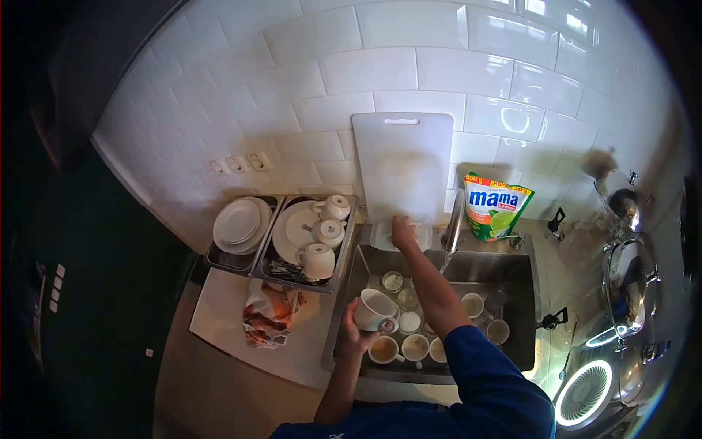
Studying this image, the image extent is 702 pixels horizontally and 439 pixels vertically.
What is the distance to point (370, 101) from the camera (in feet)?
1.44

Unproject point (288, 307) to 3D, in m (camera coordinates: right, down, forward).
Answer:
(-0.180, 0.224, 0.563)

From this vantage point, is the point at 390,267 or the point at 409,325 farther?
the point at 390,267

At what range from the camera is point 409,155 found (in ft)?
1.70

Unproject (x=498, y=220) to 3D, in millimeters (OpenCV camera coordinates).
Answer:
(384, -14, 513)

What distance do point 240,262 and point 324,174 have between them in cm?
45.4

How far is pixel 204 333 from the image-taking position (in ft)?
1.82

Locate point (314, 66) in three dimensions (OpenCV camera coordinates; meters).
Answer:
(-0.084, -0.336, 0.384)

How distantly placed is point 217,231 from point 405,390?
0.76 metres

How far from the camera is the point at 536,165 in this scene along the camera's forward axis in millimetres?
441

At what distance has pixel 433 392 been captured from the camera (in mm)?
393

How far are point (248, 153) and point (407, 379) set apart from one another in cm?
79.9

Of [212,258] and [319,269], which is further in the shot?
[212,258]

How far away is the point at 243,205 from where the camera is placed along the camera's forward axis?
734mm

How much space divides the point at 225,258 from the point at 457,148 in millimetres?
839

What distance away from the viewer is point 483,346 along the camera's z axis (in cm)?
22.5

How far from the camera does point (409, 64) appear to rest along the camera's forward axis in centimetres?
34.5

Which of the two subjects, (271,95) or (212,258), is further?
(212,258)

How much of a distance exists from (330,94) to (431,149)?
264 millimetres

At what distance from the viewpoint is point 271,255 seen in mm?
661

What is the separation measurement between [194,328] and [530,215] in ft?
3.99
